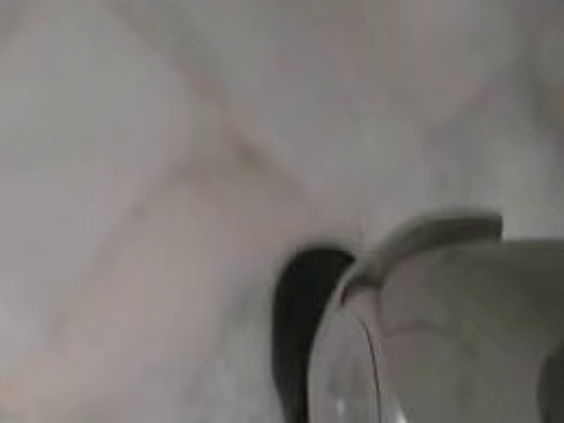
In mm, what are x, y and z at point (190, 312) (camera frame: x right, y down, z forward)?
(-61, 68, 586)

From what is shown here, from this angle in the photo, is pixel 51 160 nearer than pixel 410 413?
No

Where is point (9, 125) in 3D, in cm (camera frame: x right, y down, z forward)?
(-17.9, -5.6, 58.0)

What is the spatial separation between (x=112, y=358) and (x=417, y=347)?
394 millimetres

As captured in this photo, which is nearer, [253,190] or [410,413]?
[410,413]

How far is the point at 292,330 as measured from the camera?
58.9cm

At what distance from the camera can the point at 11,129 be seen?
1.903 ft

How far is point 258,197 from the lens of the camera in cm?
59.1

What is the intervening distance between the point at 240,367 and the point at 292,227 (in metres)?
0.099

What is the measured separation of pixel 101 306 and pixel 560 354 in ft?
1.653

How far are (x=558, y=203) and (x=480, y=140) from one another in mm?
67

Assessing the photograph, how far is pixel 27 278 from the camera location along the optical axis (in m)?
0.579

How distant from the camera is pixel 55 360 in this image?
579 mm

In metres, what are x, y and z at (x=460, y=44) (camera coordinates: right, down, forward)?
(0.114, -0.106, 0.603)

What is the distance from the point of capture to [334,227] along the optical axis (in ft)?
1.948

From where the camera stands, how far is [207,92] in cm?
59.0

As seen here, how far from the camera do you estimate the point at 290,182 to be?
23.32 inches

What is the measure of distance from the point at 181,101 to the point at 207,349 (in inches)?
6.46

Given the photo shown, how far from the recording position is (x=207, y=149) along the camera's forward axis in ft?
1.932

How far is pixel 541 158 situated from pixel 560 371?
525mm
